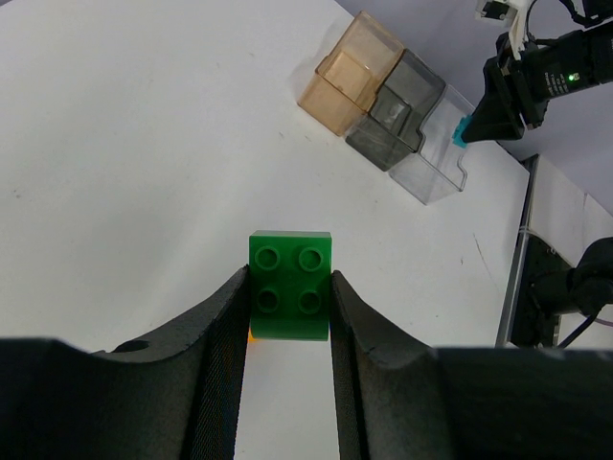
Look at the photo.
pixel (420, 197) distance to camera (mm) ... 530
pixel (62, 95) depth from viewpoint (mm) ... 369
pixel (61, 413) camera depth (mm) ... 40
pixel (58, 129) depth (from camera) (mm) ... 357
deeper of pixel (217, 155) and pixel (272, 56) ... pixel (272, 56)
